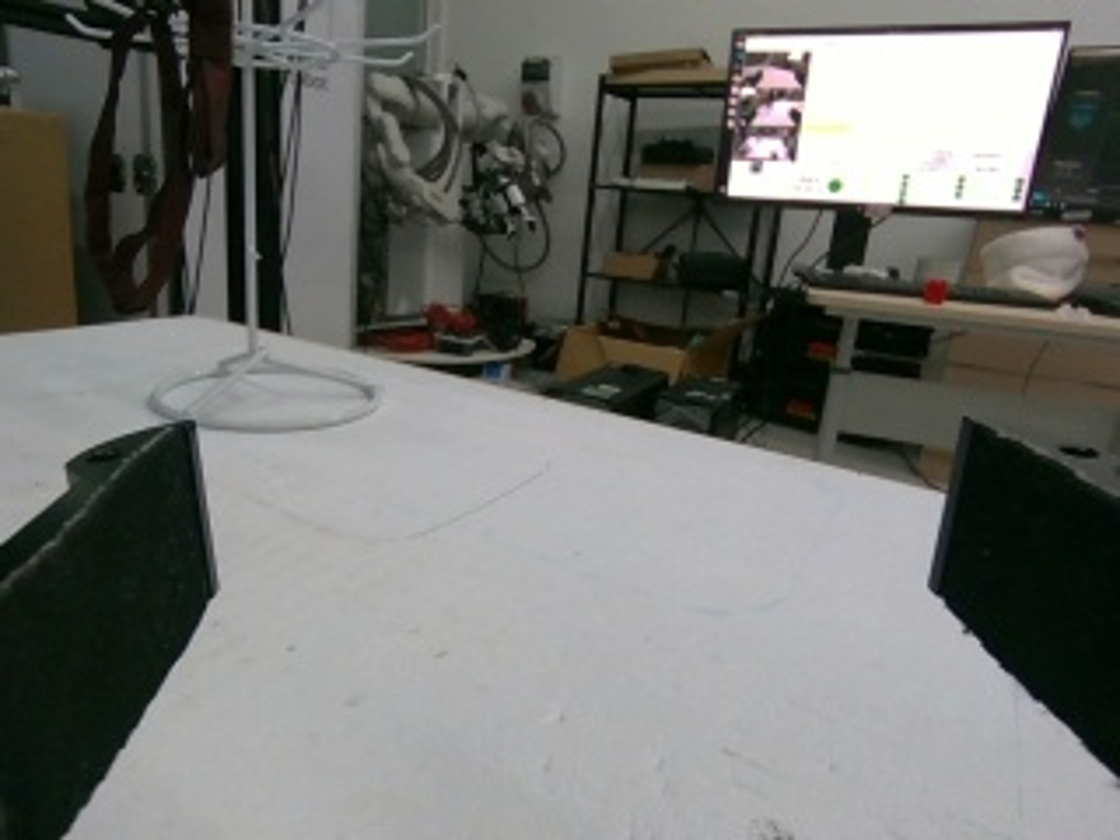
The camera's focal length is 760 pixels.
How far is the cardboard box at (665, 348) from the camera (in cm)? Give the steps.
True size ≈ 62.5 cm
Edges: (561, 352), (732, 347)
Size in the image = √((732 - 561)² + (352 - 347)²) = 171 px
Depth = focal length · true size / size in the image = 760 · 62.5 / 171 = 277.8 cm
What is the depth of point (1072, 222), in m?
1.52
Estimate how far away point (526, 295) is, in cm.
375.5
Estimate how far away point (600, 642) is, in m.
0.24
